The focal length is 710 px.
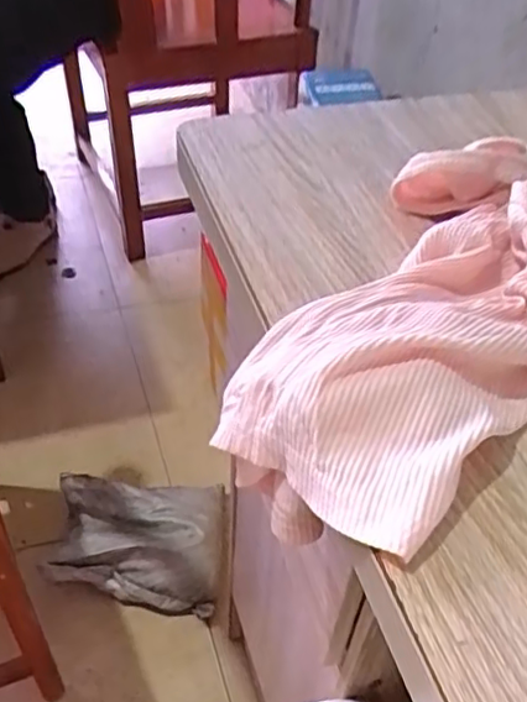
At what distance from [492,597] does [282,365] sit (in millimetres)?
140

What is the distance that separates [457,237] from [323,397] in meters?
0.14

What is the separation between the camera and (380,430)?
0.983 ft

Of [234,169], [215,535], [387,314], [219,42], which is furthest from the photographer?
[219,42]

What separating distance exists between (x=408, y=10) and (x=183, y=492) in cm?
98.9

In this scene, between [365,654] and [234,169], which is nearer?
[365,654]

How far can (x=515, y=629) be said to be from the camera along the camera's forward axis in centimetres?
24.6

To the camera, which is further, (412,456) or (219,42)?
(219,42)

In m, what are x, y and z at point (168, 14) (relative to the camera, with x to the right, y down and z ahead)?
(-0.277, -0.931, 2.335)

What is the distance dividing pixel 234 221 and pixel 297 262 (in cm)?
4.7

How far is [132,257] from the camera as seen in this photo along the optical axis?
1.95 meters

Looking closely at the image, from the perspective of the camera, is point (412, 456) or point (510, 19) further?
point (510, 19)

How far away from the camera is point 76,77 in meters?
2.34

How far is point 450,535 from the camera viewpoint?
0.28 metres

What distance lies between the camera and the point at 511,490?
11.73 inches

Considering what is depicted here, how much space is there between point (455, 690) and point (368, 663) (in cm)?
23.2

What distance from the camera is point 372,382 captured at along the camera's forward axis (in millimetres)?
311

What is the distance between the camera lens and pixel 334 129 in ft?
1.79

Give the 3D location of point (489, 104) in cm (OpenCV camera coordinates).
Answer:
(17.0, -17.6, 59.8)

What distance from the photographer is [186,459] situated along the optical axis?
1375 mm

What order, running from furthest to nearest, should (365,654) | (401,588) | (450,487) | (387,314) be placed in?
1. (365,654)
2. (387,314)
3. (450,487)
4. (401,588)

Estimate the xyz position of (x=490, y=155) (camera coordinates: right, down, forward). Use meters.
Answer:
(0.126, -0.102, 0.435)

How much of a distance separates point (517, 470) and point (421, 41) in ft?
4.25
